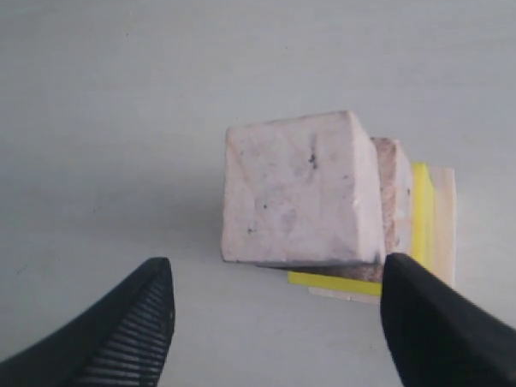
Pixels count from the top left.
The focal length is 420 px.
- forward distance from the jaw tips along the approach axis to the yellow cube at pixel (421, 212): 7cm
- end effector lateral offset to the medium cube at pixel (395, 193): 4cm to the right
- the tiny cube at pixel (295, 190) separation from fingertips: 3cm
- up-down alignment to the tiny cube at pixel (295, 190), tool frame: 3cm up
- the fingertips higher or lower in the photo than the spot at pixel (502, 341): higher
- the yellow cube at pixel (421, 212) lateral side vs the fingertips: right
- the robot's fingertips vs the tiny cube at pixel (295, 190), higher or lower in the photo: lower
